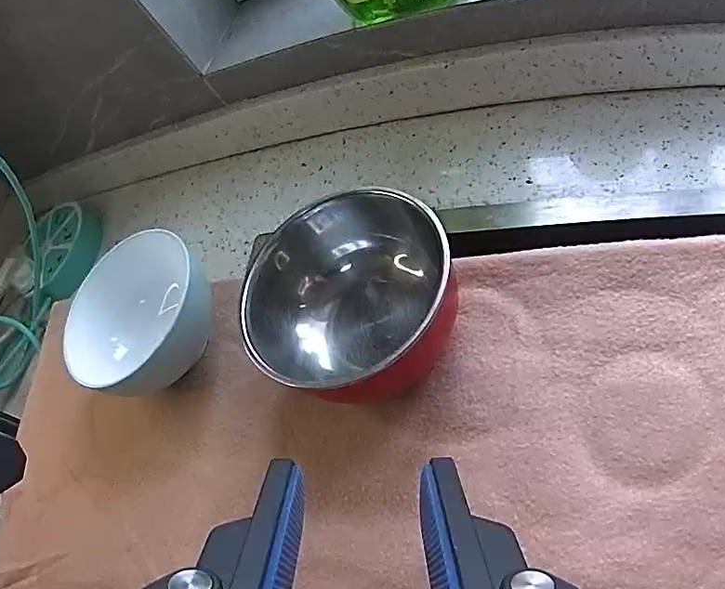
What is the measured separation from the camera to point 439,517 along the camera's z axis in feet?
0.320

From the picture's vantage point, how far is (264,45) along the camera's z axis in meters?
0.420

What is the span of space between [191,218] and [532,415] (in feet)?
1.153

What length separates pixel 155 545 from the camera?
303 millimetres

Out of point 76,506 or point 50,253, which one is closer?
point 76,506

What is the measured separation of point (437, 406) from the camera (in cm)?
27.8

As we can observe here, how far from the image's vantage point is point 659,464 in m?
0.220

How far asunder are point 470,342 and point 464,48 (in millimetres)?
220

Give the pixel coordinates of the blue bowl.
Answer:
(139, 315)

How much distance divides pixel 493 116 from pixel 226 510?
1.055ft

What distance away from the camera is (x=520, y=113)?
393 millimetres

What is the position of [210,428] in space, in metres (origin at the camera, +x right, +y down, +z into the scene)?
(-0.091, 0.079, 0.328)

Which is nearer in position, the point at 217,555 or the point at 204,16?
the point at 217,555

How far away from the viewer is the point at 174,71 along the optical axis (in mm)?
434

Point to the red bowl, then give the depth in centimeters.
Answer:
(349,296), 31.1 centimeters

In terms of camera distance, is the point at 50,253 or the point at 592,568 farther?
the point at 50,253

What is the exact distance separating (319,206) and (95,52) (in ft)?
0.920

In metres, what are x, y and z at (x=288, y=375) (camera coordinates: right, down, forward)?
(-0.034, 0.037, 0.262)

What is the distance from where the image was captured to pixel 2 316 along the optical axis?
0.493 metres
